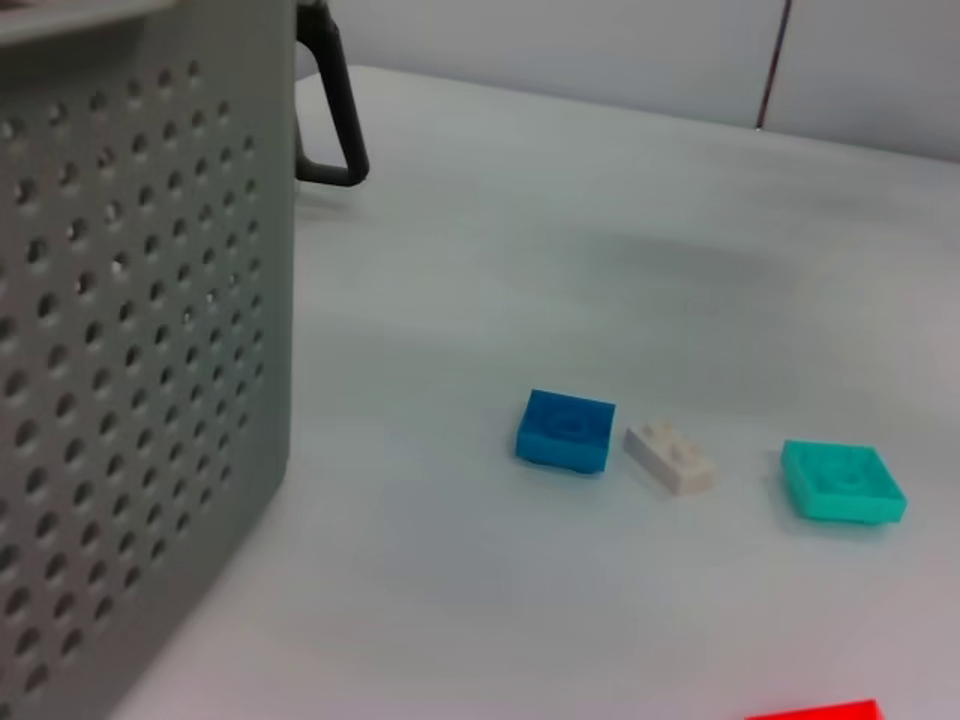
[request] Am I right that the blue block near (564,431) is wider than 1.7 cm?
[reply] Yep
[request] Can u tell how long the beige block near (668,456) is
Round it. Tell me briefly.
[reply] About 3 cm.
